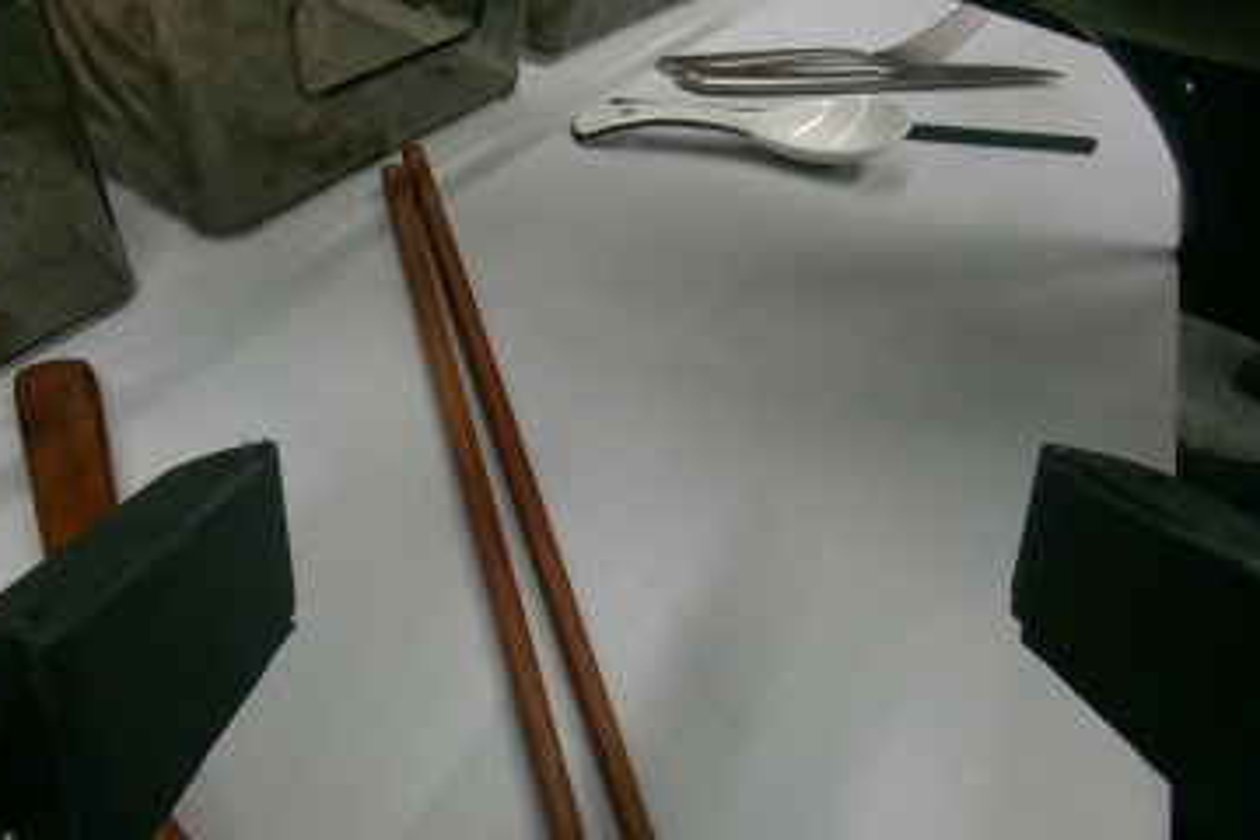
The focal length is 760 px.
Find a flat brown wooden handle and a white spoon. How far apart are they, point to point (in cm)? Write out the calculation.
Flat brown wooden handle: pixel (61, 449), depth ≈ 15.9 cm
White spoon: pixel (820, 124), depth ≈ 30.5 cm
Gap in the image plane ≈ 24.1 cm
Depth gap = 30.5 - 15.9 = 14.6 cm
Distance = √(gap in the image plane² + depth gap²) = √(24.1² + 14.6²) = 28.2 cm
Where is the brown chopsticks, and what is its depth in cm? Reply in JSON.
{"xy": [477, 477], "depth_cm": 17.5}
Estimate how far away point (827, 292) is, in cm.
25.3
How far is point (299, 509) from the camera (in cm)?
16.6
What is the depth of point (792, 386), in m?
0.219
